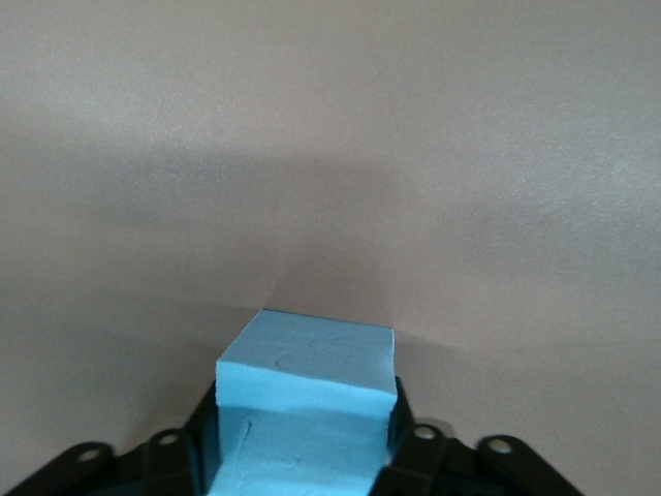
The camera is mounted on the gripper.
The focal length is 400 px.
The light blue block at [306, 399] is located 1.3 inches from the end effector's fingertips.
